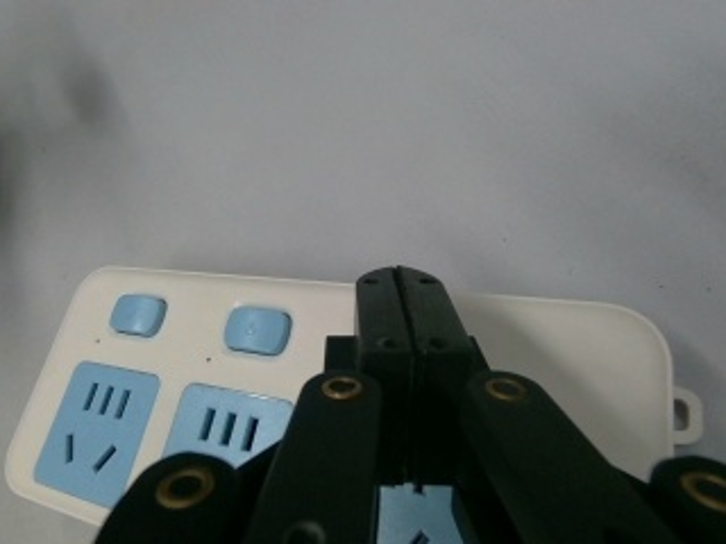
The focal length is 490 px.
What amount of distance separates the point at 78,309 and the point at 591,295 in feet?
0.501

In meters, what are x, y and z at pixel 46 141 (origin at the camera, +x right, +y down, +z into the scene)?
(-0.168, -0.069, 0.254)

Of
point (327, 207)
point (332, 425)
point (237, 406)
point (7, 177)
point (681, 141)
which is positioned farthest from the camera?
point (7, 177)

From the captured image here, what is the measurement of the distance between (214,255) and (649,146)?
0.147 meters

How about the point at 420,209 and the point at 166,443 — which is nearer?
the point at 166,443

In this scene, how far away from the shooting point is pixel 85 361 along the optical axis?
0.469 feet

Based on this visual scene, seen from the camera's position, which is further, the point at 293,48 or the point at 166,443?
the point at 293,48

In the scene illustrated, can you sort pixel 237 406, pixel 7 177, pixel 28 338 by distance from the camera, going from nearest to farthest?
pixel 237 406 → pixel 28 338 → pixel 7 177

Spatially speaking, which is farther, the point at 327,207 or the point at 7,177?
the point at 7,177

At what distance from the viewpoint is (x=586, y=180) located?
14.7cm

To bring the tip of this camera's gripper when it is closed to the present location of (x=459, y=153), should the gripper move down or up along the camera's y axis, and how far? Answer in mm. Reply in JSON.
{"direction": "up", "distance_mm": 46}

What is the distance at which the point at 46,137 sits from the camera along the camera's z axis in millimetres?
256

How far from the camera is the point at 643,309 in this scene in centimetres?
12.8

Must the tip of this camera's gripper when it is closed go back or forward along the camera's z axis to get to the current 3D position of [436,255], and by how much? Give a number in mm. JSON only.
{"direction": "forward", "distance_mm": 40}

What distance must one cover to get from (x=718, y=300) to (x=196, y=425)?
133 mm

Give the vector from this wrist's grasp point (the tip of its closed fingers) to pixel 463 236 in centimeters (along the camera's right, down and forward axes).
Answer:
(2.6, -1.7, 4.0)

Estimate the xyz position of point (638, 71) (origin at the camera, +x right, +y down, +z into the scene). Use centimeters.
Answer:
(8.6, -6.3, 15.6)

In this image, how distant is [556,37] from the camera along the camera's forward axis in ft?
0.562

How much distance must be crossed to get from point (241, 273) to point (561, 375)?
114 mm

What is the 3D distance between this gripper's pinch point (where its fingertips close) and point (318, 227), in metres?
0.066

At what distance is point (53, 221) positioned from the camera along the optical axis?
225 mm

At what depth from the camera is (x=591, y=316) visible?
0.340ft

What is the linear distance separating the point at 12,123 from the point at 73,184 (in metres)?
0.088

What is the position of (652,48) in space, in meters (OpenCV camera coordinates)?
(0.091, -0.070, 0.157)

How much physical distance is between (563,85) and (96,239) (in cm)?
19.3

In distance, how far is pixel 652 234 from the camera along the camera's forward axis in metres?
0.135

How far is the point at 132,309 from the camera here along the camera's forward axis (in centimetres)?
14.2
